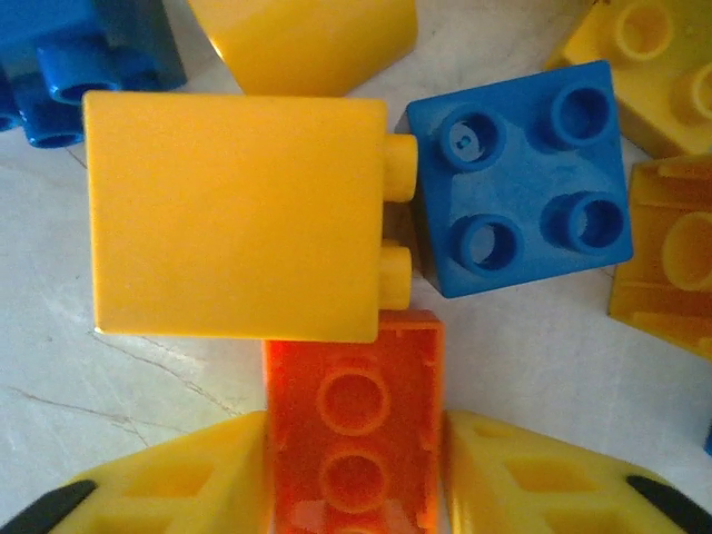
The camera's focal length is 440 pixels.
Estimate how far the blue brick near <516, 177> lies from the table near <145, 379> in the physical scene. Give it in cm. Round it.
8
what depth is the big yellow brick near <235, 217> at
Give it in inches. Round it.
2
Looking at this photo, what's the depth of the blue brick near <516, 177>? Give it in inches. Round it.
3
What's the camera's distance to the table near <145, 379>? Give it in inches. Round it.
4
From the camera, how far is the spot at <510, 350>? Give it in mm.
91
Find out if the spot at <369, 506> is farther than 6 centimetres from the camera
yes
